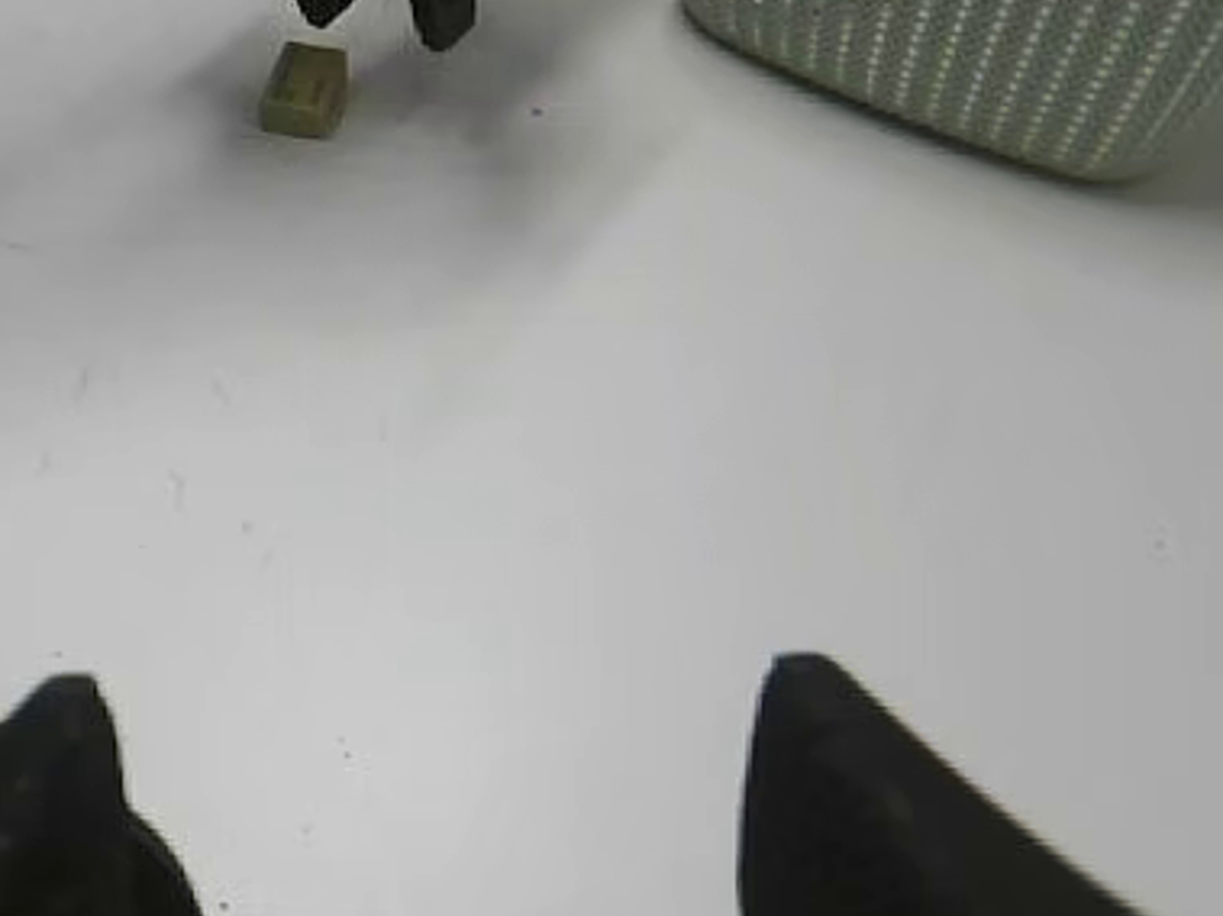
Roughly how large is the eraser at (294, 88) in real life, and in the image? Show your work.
Actual size ~ 2.7 cm
Endpoints: (262, 88), (346, 88)
Apparent size = 346 - 262 = 84 px
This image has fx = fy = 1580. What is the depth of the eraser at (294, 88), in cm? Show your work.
Distance = focal length * actual size / apparent size = 1580 * 2.7 / 84 = 50.8 cm
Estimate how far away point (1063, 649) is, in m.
0.394
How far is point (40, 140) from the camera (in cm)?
50.5
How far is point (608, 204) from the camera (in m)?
0.492
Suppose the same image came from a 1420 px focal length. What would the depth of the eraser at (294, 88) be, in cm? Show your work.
Distance = focal length * actual size / apparent size = 1420 * 2.7 / 84 = 45.6 cm
